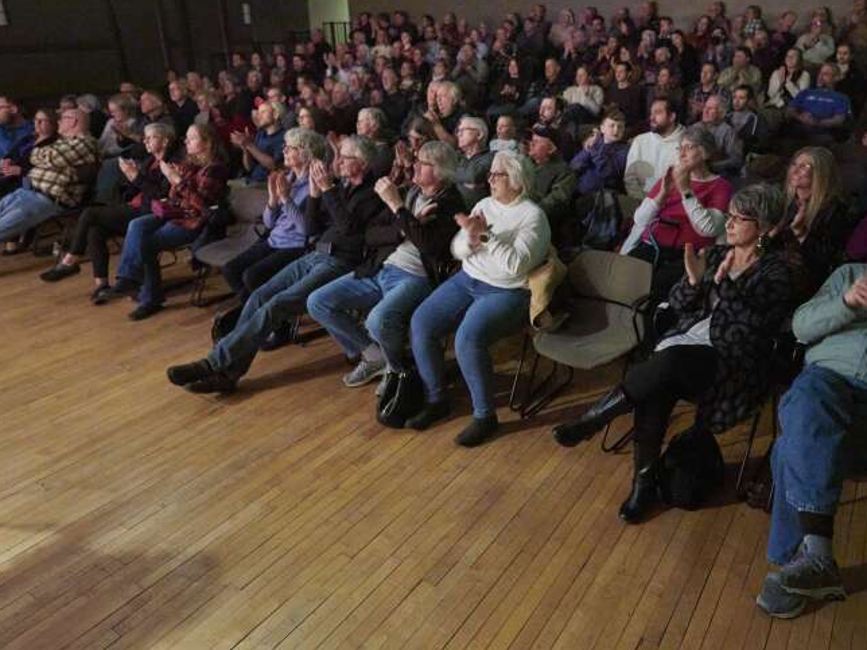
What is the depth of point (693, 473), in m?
2.467
